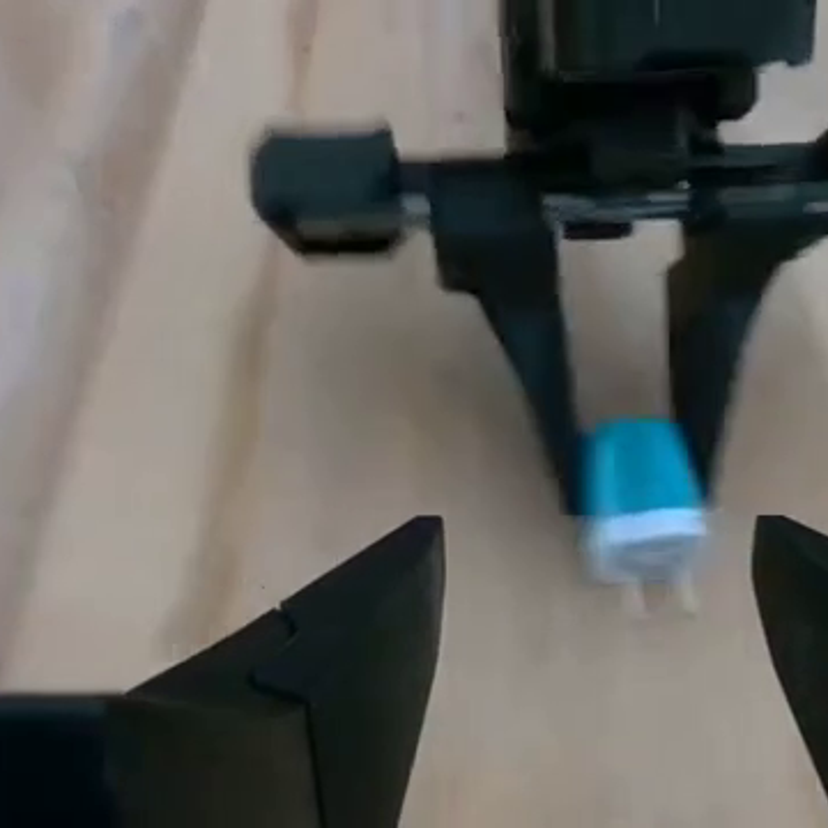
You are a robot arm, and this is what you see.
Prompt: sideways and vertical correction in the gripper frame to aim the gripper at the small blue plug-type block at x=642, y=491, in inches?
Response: To center the small blue plug-type block at x=642, y=491 on the tool axis, the gripper moves 0.7 inches to the right and 1.0 inches down.

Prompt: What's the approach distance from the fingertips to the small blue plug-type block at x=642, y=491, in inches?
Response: The small blue plug-type block at x=642, y=491 is 2.7 inches ahead.

